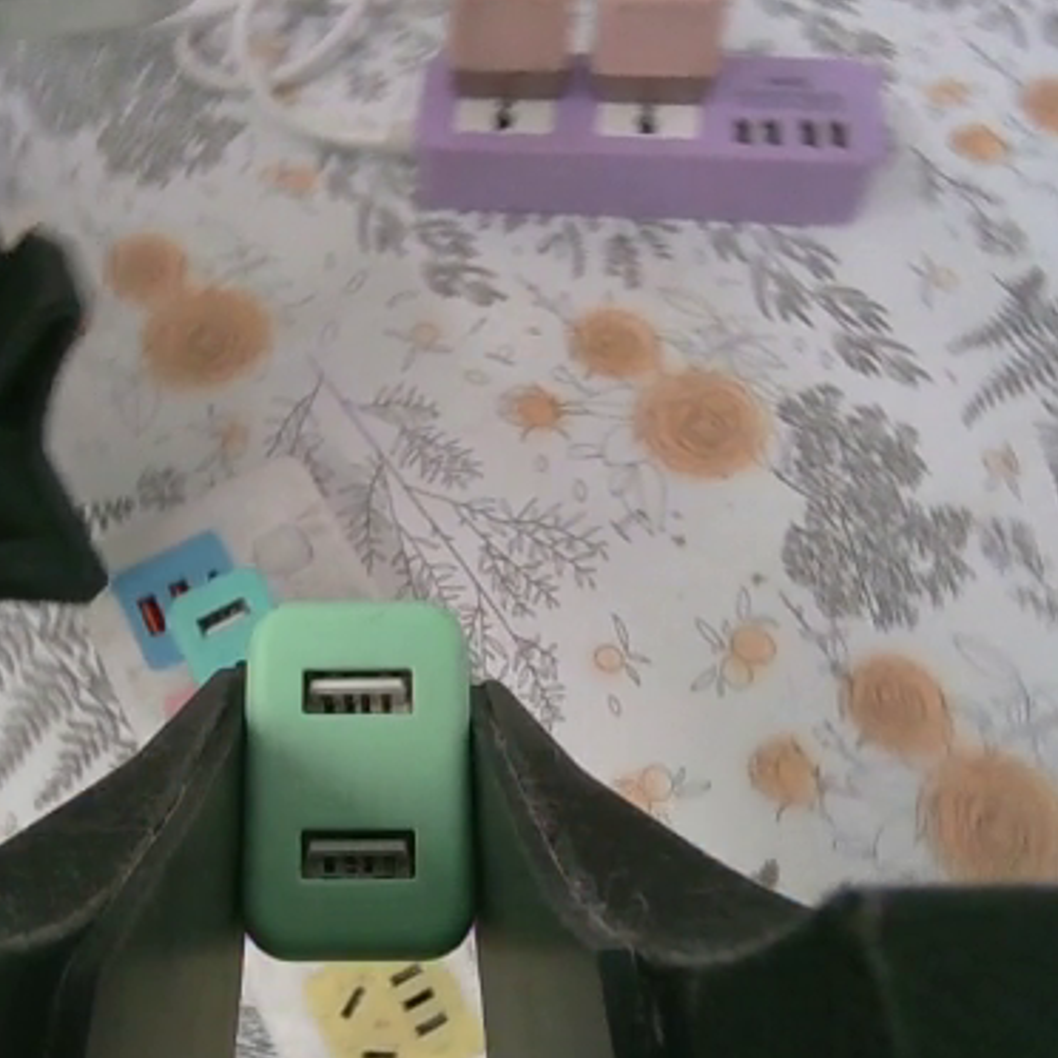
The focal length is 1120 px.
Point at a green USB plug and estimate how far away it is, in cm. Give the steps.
Pixel: (359, 854)
Edge pixels: (359, 604), (359, 957)
Size in the image = 957 − 604 = 353 px
Physical size ≈ 3.9 cm
Depth = focal length × physical size ÷ size in the image = 1120 × 3.9 ÷ 353 = 12.4 cm
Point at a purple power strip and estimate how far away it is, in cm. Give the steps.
Pixel: (783, 149)
Edge pixels: (419, 140), (885, 140)
Size in the image = 885 − 419 = 466 px
Physical size ≈ 15.7 cm
Depth = focal length × physical size ÷ size in the image = 1120 × 15.7 ÷ 466 = 37.7 cm
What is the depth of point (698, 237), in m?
0.400
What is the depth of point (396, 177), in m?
0.425
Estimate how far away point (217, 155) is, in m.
0.438
